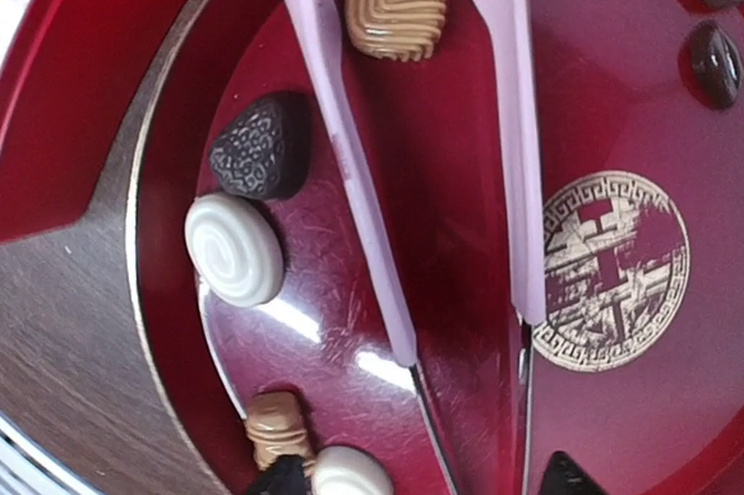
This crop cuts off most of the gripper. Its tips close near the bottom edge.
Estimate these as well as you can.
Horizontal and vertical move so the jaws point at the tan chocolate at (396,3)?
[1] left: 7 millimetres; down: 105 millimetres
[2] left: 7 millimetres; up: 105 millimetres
2
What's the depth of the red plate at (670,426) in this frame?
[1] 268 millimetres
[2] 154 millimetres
2
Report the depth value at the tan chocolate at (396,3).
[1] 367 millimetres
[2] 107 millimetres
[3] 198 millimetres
2
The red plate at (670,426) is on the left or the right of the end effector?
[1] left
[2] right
2
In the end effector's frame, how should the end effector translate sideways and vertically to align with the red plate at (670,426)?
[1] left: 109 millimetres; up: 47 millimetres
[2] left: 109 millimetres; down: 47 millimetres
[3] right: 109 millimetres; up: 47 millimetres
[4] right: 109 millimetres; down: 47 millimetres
4
